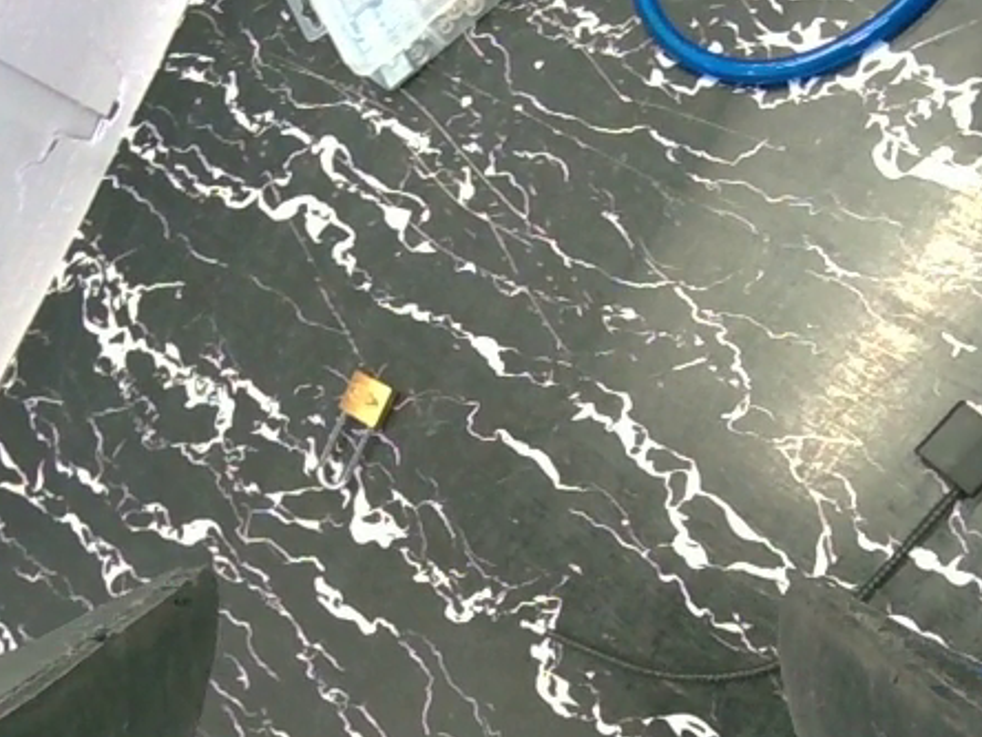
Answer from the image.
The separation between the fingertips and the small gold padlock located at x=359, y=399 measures 440 mm.
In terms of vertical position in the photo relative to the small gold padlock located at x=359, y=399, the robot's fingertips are further down.
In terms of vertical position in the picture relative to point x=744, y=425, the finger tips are further down.
